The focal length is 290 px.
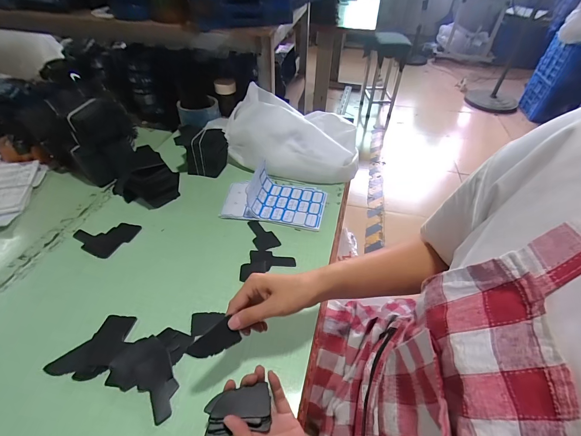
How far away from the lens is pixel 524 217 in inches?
8.43

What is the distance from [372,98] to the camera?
2535 mm

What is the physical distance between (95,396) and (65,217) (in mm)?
391

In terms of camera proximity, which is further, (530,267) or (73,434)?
(73,434)

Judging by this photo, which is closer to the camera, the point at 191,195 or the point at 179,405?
the point at 179,405

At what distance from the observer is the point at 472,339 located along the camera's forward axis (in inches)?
8.13

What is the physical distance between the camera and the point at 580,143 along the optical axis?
0.194m

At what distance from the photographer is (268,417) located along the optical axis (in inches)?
13.26

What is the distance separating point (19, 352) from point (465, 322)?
566 mm

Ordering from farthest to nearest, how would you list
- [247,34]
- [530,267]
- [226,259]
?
[247,34]
[226,259]
[530,267]

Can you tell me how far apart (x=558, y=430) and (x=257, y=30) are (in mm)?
777

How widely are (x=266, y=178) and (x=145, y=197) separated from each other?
0.263m

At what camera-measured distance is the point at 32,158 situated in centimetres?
69.6

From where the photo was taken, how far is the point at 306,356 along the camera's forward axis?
426mm

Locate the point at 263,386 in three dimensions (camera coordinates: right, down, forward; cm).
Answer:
(-3.3, 20.6, 36.0)

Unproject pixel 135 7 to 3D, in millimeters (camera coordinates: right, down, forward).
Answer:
(-358, -486, 678)

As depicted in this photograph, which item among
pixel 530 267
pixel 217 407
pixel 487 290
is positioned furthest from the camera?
pixel 217 407

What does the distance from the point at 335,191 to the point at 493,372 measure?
20.86 inches

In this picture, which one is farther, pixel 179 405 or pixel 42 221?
pixel 42 221

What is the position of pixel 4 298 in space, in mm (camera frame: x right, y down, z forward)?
(-466, 131, 479)

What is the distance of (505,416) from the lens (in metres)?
0.183

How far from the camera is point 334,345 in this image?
0.475 m

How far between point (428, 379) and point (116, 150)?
0.724 m
